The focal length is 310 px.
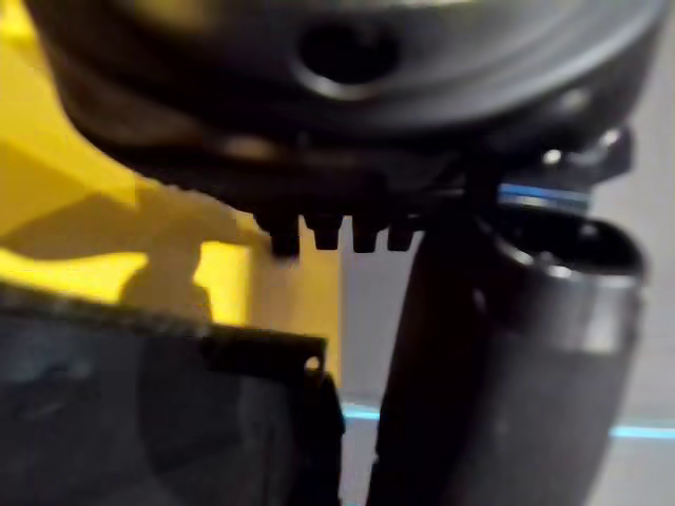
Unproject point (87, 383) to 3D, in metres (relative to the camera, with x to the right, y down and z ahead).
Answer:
(-0.060, 0.025, 0.071)

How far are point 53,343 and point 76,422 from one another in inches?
0.74

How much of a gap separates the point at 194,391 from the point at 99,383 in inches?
1.09

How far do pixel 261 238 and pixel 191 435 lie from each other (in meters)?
0.099

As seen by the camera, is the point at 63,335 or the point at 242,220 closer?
the point at 63,335

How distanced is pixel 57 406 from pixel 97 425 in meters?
0.011

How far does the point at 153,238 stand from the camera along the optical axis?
103 millimetres

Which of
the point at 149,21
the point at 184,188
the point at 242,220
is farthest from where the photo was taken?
the point at 242,220

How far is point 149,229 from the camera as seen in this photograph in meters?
0.101

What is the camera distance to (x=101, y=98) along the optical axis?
4.4cm

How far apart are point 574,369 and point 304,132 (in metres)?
0.052

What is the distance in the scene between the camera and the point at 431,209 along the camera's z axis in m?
0.070

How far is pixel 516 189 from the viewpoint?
5.5cm

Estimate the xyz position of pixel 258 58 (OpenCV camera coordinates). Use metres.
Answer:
(-0.011, -0.025, 0.037)

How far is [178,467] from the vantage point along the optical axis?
0.312 ft

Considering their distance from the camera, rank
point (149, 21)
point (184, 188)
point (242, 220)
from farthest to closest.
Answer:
point (242, 220)
point (184, 188)
point (149, 21)

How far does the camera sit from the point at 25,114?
6.9cm

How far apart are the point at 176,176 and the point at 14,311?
46mm

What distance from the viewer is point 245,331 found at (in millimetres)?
96

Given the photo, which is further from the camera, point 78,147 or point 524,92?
point 78,147

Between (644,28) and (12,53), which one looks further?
(12,53)

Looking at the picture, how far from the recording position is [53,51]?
1.56 inches

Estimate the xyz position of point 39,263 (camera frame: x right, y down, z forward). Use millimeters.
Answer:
(-72, -2, 72)
